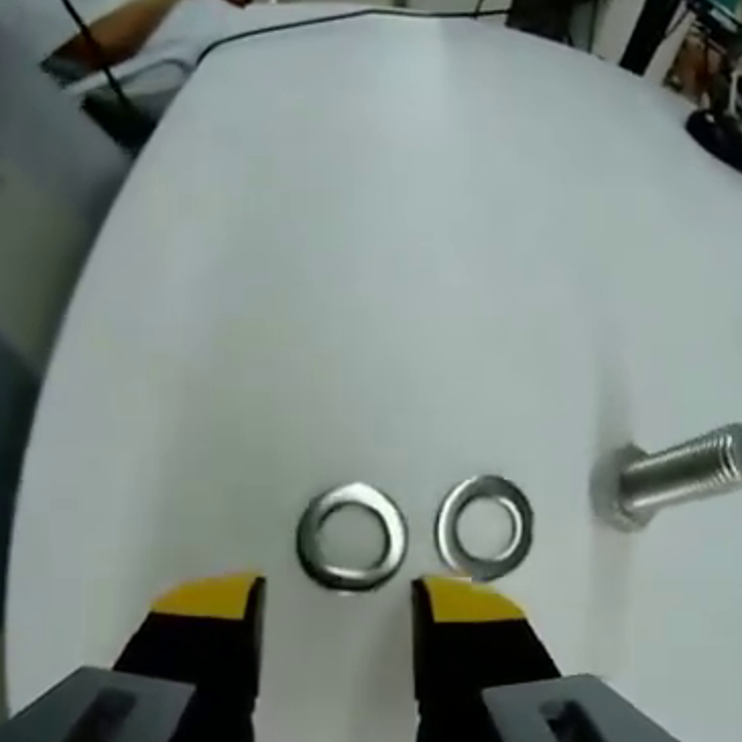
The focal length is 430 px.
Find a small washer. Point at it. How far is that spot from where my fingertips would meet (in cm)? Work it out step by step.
Where the fingertips would meet: at (335, 588), depth ~ 12.5 cm
Small washer: at (352, 495), depth ~ 13.5 cm
Ahead = object depth - fingertip depth = 13.5 - 12.5 = 1.0 cm
Right of the fingertips ~ 0.5 cm
Down from the fingertips ~ -2.9 cm
Straight-line distance = sqrt(ahead**2 + right**2 + down**2) = sqrt(1.0**2 + 0.5**2 + (-2.9)**2) = 3.1 cm
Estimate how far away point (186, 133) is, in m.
0.198
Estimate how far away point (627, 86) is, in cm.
24.1
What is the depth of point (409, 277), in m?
0.163
